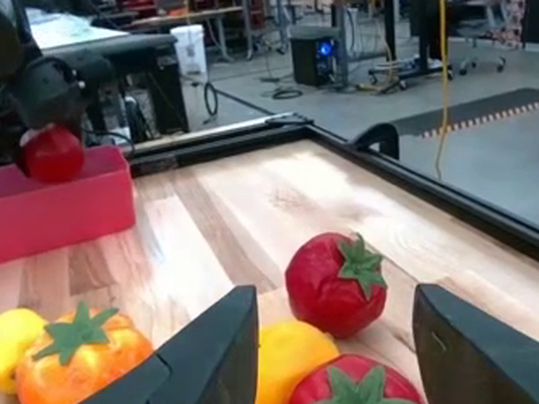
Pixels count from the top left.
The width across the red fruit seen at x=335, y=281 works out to 7 centimetres.
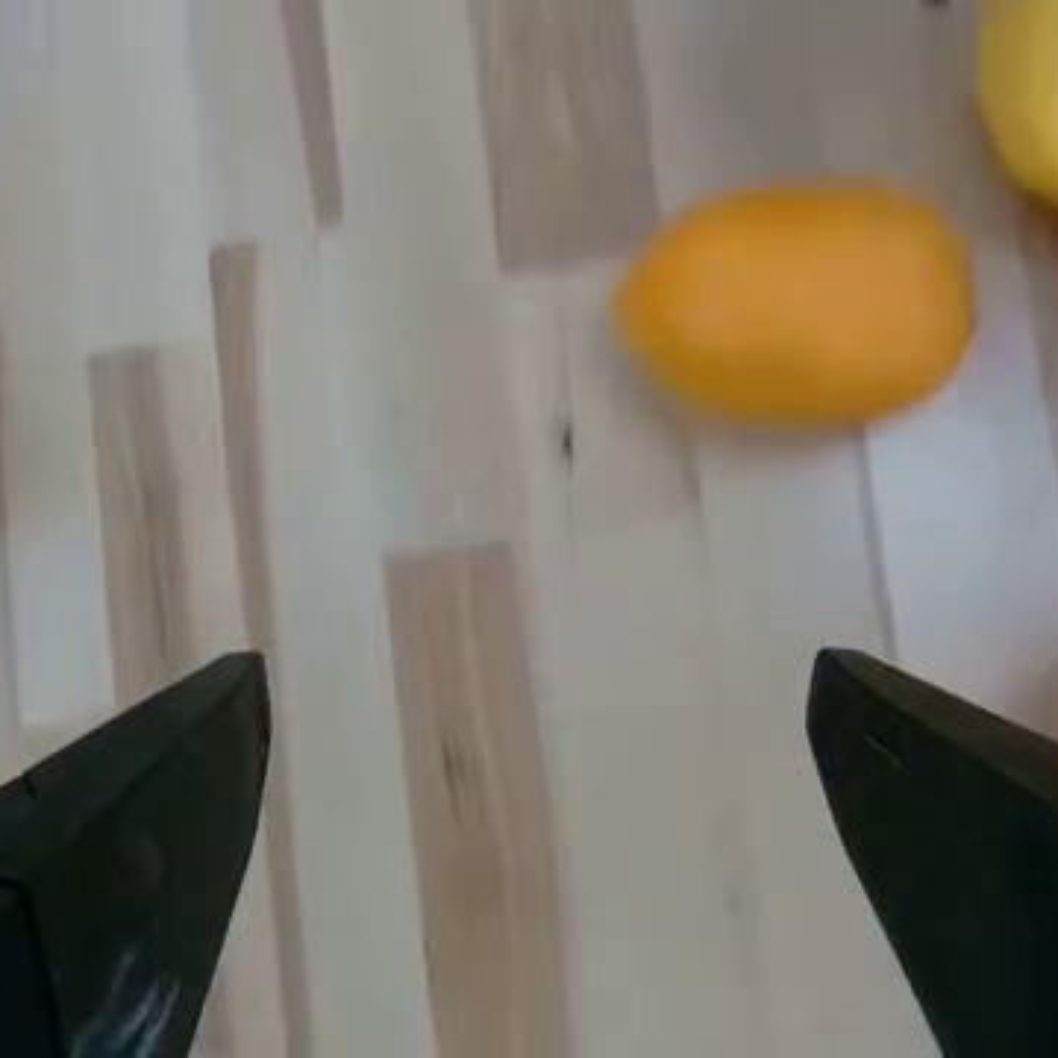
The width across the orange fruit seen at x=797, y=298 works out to 5 centimetres.
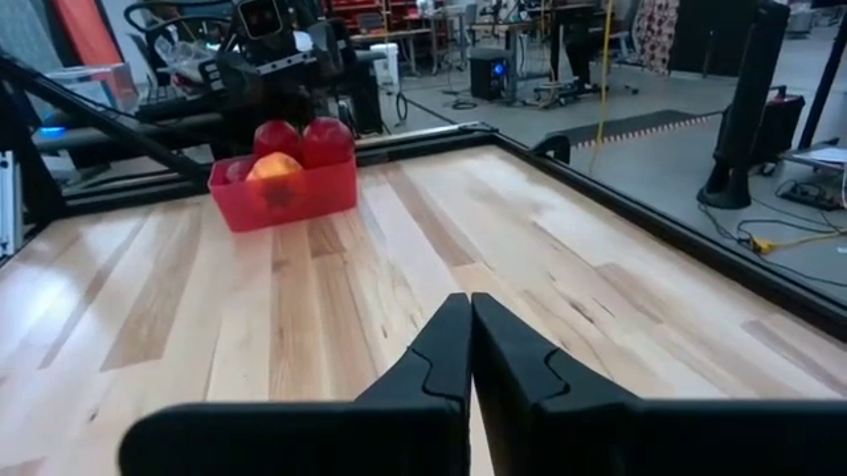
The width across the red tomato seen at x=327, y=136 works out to 6 centimetres.
